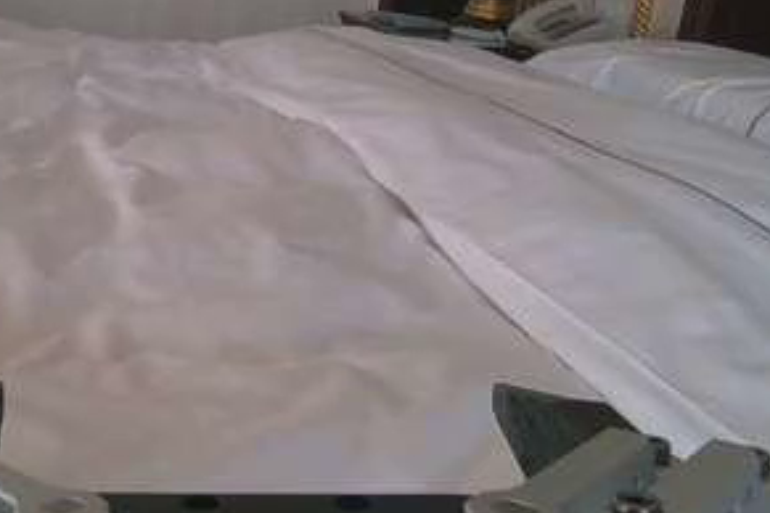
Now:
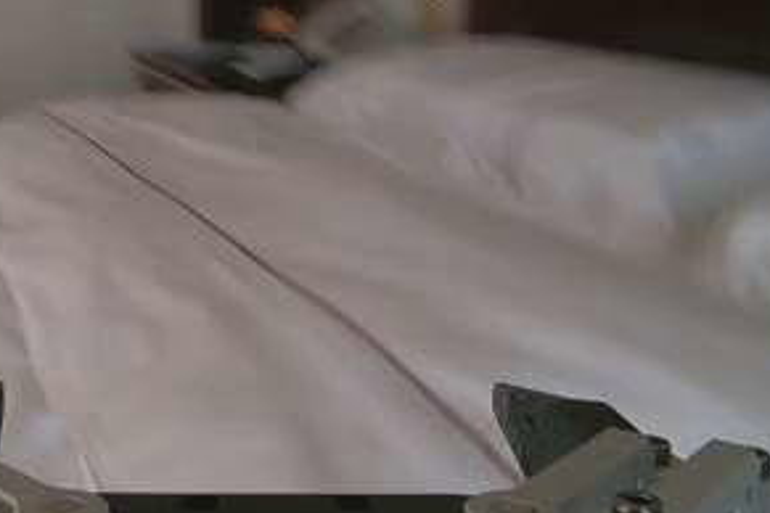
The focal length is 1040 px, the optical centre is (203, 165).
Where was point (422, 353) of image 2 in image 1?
[752, 206]
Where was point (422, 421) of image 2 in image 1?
[765, 243]
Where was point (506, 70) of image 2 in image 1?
[738, 66]
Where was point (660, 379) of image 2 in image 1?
out of view
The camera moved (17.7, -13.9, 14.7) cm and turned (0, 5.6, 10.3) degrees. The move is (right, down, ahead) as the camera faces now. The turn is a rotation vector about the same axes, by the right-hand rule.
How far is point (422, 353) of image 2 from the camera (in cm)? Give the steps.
In image 1: (752, 206)
Lens distortion: small
Without the rotation = (752, 206) rotated by (0, -5.6, -10.3) degrees = (627, 119)
Disparity in y = 119 − 353 = -234 px
Pixels from centre = 119 − 165 = -46 px
Depth = (focal length × move down − pixels from centre × move ahead) / disparity = (1040 × (-13.9) − (-46) × 14.7) / (-234) = (-14456 − (-676.2)) / (-234) = -13779.8 / (-234) = 58.9 cm
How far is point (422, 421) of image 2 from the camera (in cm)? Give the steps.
In image 1: (765, 243)
Lens distortion: small
Without the rotation = (765, 243) rotated by (0, -5.6, -10.3) degrees = (645, 151)
Disparity in y = 151 − 421 = -270 px
Pixels from centre = 151 − 165 = -14 px
Depth = (focal length × move down − pixels from centre × move ahead) / disparity = (1040 × (-13.9) − (-14) × 14.7) / (-270) = (-14456 − (-205.8)) / (-270) = -14250.2 / (-270) = 52.8 cm
